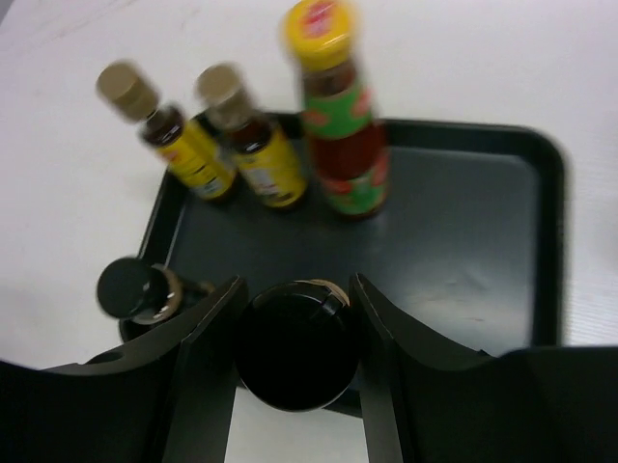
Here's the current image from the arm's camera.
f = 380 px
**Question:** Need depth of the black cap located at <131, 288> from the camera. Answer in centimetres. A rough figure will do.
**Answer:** about 24 cm

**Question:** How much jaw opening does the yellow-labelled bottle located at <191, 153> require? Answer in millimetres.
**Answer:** about 31 mm

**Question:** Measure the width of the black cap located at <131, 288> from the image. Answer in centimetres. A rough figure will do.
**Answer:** about 4 cm

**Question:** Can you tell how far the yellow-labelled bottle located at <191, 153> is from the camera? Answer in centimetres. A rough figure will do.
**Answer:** about 29 cm

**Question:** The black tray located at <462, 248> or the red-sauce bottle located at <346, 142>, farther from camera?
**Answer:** the black tray

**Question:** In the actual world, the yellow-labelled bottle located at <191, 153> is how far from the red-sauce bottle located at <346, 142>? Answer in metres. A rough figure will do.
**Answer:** about 0.13 m

